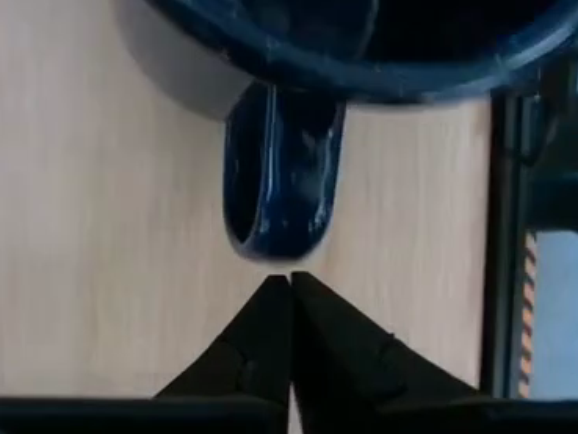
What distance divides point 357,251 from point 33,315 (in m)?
0.11

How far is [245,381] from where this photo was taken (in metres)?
0.06

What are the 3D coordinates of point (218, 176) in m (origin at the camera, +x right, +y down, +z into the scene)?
(-0.023, -0.013, 0.161)

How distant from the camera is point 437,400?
0.197ft

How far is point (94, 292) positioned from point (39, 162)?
0.140 ft

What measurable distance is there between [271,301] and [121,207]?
8.2cm

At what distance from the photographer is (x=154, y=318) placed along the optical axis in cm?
15.8

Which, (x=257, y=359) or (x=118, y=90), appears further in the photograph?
(x=118, y=90)

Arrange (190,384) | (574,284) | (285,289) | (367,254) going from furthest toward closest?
(574,284)
(367,254)
(285,289)
(190,384)

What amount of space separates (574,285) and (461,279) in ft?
3.46

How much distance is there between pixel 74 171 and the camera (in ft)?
0.48

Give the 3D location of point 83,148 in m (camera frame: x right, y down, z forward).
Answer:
(-0.062, -0.021, 0.148)

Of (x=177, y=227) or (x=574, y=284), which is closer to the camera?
(x=177, y=227)

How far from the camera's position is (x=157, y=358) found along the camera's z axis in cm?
15.9

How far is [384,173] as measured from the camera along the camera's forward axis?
0.594 ft

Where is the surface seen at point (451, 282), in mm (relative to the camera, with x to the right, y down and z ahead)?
(58, 24, 191)

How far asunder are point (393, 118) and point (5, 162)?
128 mm

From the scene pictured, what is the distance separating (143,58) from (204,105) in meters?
0.02

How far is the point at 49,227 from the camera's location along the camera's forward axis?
14.6 cm

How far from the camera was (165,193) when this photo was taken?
157 millimetres

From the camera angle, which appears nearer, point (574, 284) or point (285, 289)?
point (285, 289)

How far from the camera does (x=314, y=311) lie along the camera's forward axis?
0.09 metres

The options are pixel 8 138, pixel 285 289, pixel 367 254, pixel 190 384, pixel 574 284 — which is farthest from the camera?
pixel 574 284
